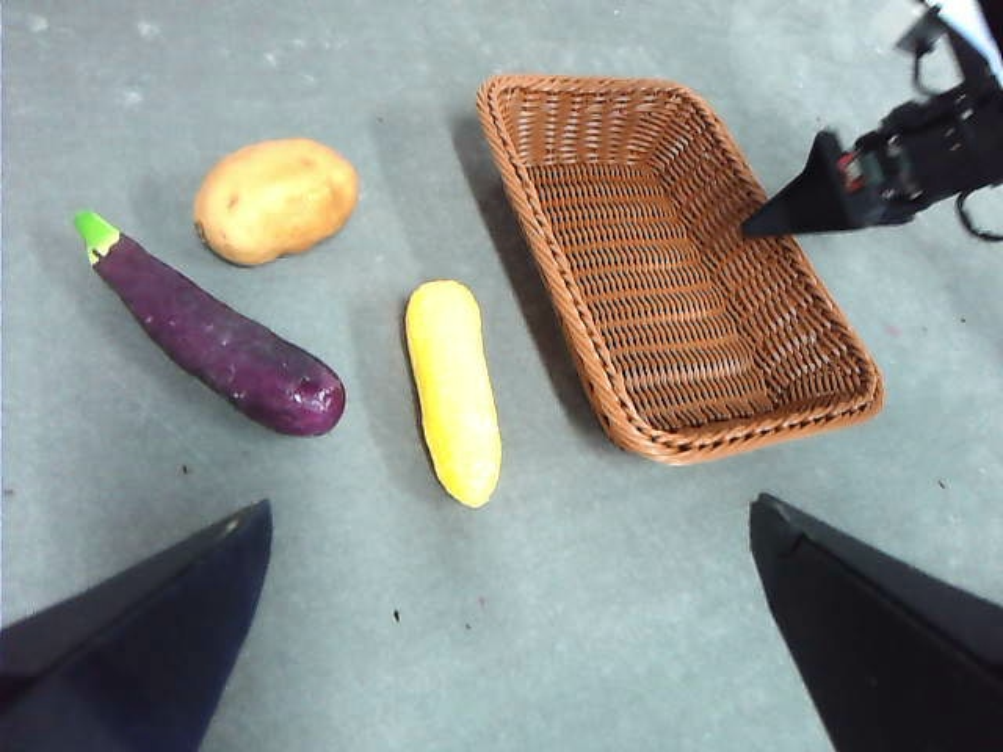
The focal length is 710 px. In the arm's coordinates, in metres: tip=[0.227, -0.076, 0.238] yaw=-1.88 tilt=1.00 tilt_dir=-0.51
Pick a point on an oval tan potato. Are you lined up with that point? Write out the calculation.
Oval tan potato: at (275, 199)
Going straight down, the gripper lands at: (365, 729)
Error right in the picture ~ -0.084 m
Error up in the picture ~ 0.248 m
Picture right, in the arm's axes = (cos(yaw), sin(yaw)) = (cos(-1.88), sin(-1.88)) = (-0.304, -0.953)
Picture up, in the arm's axes = (-sin(yaw), cos(yaw)) = (0.953, -0.304)
Move = error right * picture right + error up * picture up = -0.084 * (-0.304, -0.953) + 0.248 * (0.953, -0.304) = (0.262, 0.005) m
New position = tip + move = (0.227, -0.076) + (0.262, 0.005) = (0.489, -0.071) m
Length of the move = sqrt(0.262**2 + 0.005**2) = 0.262 m
Lined up (within 0.02 m)? 0.262 >= 0.02, so no
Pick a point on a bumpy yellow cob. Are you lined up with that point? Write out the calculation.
Bumpy yellow cob: at (453, 390)
Going straight down, the gripper lands at: (365, 729)
Error right in the picture ~ 0.023 m
Error up in the picture ~ 0.155 m
Picture right, in the arm's axes = (cos(yaw), sin(yaw)) = (cos(-1.88), sin(-1.88)) = (-0.304, -0.953)
Picture up, in the arm's axes = (-sin(yaw), cos(yaw)) = (0.953, -0.304)
Move = error right * picture right + error up * picture up = 0.023 * (-0.304, -0.953) + 0.155 * (0.953, -0.304) = (0.141, -0.069) m
New position = tip + move = (0.227, -0.076) + (0.141, -0.069) = (0.368, -0.145) m
Length of the move = sqrt(0.141**2 + (-0.069)**2) = 0.157 m
Lined up (within 0.02 m)? 0.157 >= 0.02, so no
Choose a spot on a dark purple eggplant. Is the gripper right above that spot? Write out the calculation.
Dark purple eggplant: at (212, 332)
Going straight down, the gripper lands at: (365, 729)
Error right in the picture ~ -0.098 m
Error up in the picture ~ 0.167 m
Picture right, in the arm's axes = (cos(yaw), sin(yaw)) = (cos(-1.88), sin(-1.88)) = (-0.304, -0.953)
Picture up, in the arm's axes = (-sin(yaw), cos(yaw)) = (0.953, -0.304)
Move = error right * picture right + error up * picture up = -0.098 * (-0.304, -0.953) + 0.167 * (0.953, -0.304) = (0.189, 0.043) m
New position = tip + move = (0.227, -0.076) + (0.189, 0.043) = (0.416, -0.033) m
Length of the move = sqrt(0.189**2 + 0.043**2) = 0.194 m
Lined up (within 0.02 m)? 0.194 >= 0.02, so no
